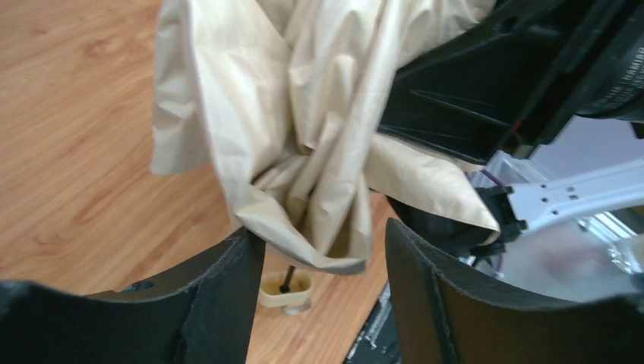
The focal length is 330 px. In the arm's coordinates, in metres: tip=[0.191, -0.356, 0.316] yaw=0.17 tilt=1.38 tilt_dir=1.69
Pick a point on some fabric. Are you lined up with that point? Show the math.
Fabric: pixel (247, 121)
Going straight down, the gripper lands at: (324, 223)
Error right in the picture ≈ -0.041 m
Error up in the picture ≈ 0.023 m
Picture right, in the arm's axes = (cos(yaw), sin(yaw)) = (cos(0.17), sin(0.17)) = (0.986, 0.169)
Picture up, in the arm's axes = (-sin(yaw), cos(yaw)) = (-0.169, 0.986)
Move = error right × picture right + error up × picture up = -0.041 × (0.986, 0.169) + 0.023 × (-0.169, 0.986) = (-0.044, 0.016) m
Goal = tip + move = (0.191, -0.356) + (-0.044, 0.016) = (0.147, -0.340) m
Length of the move = √((-0.044)² + 0.016²) = 0.047 m
Lined up (within 0.02 m)? 0.047 ≥ 0.02, so no
